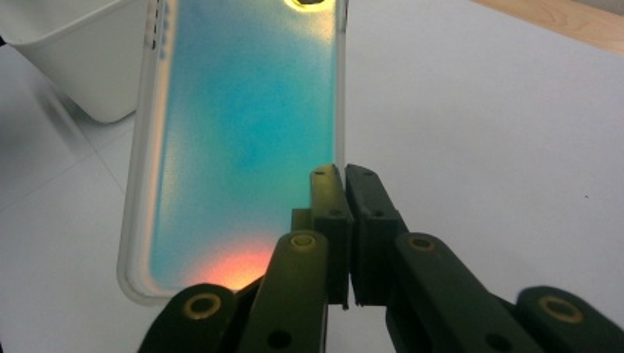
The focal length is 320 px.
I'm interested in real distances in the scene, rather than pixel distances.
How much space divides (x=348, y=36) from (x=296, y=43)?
22.8cm

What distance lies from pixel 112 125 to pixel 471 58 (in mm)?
346

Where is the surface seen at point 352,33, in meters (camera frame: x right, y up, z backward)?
(0.044, 0.152, -0.338)

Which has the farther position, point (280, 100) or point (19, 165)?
point (19, 165)

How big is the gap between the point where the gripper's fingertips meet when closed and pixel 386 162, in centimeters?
14.7

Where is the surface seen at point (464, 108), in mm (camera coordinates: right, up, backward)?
(130, 58, -271)

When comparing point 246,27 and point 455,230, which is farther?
point 455,230

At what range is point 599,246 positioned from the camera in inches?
7.90

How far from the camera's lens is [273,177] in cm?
11.2

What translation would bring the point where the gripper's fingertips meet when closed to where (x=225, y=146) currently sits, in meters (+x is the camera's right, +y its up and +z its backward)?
(-0.039, 0.017, -0.002)

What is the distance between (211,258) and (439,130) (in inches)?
8.63

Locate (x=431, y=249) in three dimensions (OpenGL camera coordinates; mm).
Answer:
(26, -16, -69)

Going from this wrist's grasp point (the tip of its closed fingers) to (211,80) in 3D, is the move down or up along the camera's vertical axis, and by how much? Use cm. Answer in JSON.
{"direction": "up", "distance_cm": 4.4}

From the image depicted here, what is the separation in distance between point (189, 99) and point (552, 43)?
1.124ft

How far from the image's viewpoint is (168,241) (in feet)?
0.34

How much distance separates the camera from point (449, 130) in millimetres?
260

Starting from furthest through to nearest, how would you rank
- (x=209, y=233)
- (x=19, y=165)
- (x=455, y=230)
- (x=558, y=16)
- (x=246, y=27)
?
(x=558, y=16), (x=19, y=165), (x=455, y=230), (x=246, y=27), (x=209, y=233)

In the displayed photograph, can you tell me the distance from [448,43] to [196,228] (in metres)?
0.31

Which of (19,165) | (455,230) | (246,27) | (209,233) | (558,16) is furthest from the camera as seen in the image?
(558,16)

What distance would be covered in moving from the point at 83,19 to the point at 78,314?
205 mm

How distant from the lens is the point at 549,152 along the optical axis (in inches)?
9.45

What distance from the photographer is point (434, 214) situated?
22.3 centimetres

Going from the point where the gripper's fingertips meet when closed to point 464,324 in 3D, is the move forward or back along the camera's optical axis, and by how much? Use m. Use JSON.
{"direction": "back", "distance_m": 0.064}

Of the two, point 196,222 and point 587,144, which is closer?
point 196,222

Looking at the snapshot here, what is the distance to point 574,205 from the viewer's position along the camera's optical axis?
21.6 cm

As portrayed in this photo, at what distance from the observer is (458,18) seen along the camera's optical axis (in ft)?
1.10

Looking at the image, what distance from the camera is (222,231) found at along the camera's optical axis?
10.3cm
